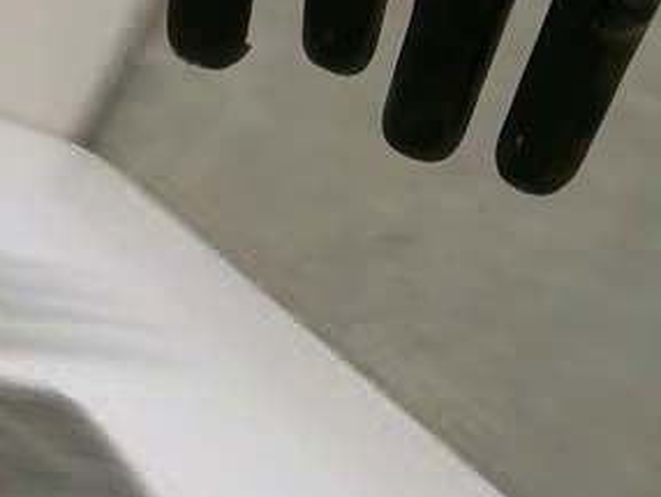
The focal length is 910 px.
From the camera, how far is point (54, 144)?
0.820 meters

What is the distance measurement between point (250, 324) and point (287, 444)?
0.179m

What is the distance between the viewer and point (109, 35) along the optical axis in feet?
2.801

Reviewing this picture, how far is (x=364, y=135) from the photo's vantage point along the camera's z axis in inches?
28.98

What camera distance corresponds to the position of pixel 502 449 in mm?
637

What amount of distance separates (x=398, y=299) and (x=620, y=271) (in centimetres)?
15.9

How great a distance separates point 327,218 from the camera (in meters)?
0.742

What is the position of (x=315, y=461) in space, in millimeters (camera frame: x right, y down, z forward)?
(-8, 113, 486)

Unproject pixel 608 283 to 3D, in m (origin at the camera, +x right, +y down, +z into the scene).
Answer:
(0.179, 0.023, 0.620)

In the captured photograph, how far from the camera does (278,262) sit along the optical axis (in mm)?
761

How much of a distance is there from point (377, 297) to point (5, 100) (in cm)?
38.3

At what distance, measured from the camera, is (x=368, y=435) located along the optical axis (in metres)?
0.575

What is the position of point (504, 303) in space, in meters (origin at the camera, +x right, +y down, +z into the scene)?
(0.120, 0.039, 0.654)

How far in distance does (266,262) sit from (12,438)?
442 mm

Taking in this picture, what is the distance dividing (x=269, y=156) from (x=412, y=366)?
0.735 feet

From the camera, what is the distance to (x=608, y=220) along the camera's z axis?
24.67 inches

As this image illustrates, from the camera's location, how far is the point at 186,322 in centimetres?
57.0

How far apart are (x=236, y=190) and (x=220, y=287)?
0.427 ft
